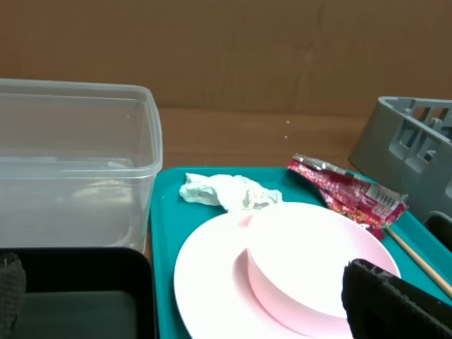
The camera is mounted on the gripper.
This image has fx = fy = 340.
Question: tool tip to the teal tray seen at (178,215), distance please
Answer: 272 mm

